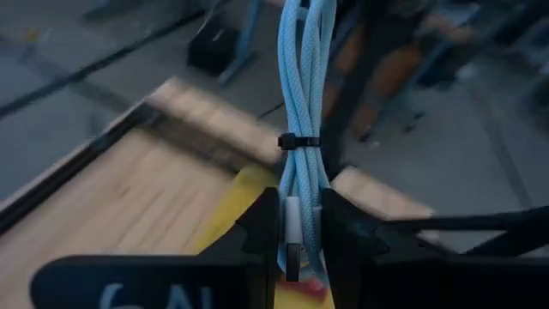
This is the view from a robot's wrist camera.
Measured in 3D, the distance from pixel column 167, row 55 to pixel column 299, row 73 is 247.1cm.
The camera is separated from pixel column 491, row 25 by 232.2cm.
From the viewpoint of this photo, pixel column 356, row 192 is 66.5cm away.
